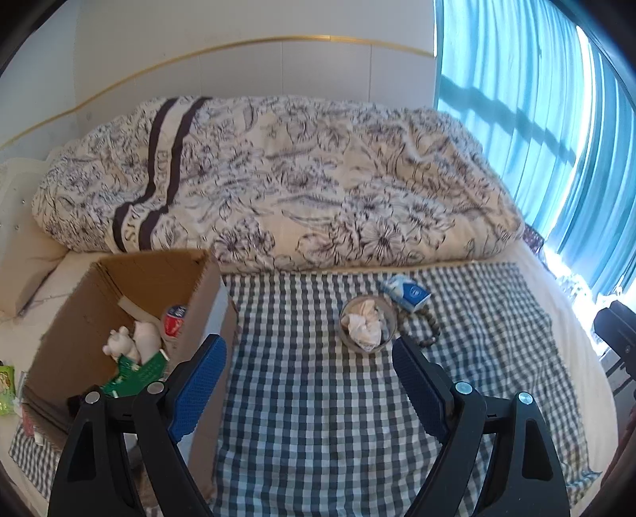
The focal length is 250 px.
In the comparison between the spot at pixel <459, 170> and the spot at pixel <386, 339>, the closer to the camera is the spot at pixel <386, 339>.
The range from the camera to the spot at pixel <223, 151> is 58.7 centimetres.
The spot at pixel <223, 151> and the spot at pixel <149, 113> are 32.3 centimetres apart.
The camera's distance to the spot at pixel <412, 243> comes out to 42.9 centimetres.
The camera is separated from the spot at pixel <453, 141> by 51.0 centimetres.
